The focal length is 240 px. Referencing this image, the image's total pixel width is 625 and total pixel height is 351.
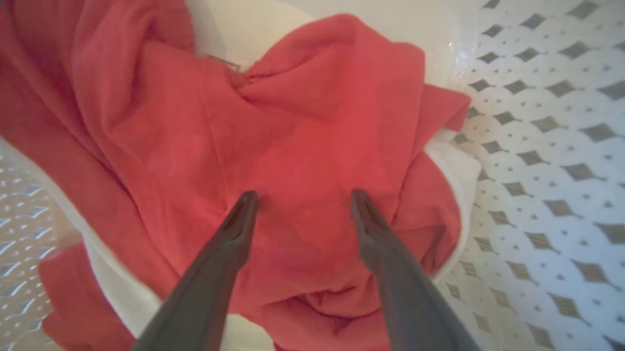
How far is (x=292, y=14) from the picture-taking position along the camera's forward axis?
0.12m

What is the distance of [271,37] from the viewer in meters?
0.12
